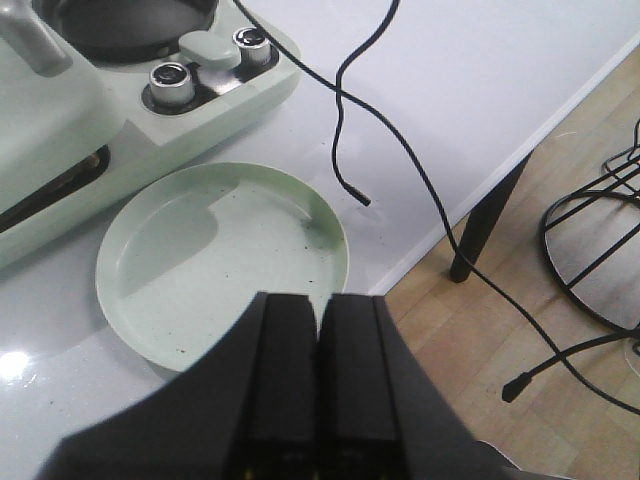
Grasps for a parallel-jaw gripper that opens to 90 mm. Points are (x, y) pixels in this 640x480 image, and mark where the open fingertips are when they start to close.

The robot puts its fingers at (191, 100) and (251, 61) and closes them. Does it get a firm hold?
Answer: Yes

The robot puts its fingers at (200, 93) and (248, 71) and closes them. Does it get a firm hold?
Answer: Yes

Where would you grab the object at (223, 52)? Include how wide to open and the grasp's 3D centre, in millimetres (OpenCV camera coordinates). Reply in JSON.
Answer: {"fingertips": [[186, 92], [244, 60]], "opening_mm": 63, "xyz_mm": [-87, -119, 411]}

